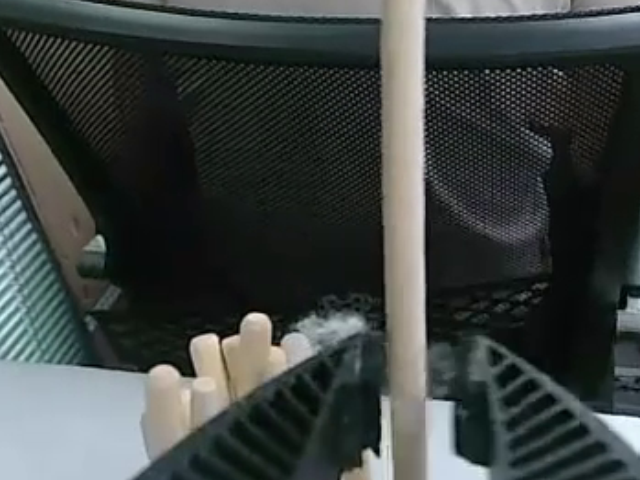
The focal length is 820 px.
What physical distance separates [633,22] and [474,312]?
1.072 feet

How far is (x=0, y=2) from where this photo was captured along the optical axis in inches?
20.15

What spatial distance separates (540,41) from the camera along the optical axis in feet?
1.462

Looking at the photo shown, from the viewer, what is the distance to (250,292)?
74.6 cm

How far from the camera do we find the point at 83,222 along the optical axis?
4.242 ft

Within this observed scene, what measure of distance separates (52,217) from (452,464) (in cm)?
94.4

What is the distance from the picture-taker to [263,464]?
0.103m

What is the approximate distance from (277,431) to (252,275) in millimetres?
626

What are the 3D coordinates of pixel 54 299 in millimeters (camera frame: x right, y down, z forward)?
(-392, 88, 1294)

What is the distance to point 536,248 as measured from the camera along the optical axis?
0.651m

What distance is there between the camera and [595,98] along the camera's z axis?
0.508 metres

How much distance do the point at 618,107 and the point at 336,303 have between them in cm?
30.4

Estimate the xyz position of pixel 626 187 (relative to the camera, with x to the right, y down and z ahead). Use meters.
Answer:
(0.221, -0.038, 0.578)

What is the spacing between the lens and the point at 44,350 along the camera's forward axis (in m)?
1.283

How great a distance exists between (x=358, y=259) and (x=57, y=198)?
2.241ft

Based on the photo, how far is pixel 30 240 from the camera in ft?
4.060

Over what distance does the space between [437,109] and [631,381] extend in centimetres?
99.9

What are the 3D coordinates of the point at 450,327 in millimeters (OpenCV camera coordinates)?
(113, 76, 713)
